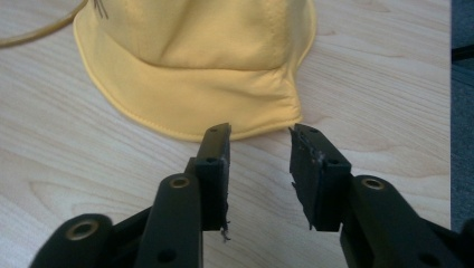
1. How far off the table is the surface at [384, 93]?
Approximately 0 millimeters.
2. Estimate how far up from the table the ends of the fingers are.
Approximately 50 millimeters.
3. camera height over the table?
Approximately 152 millimeters.
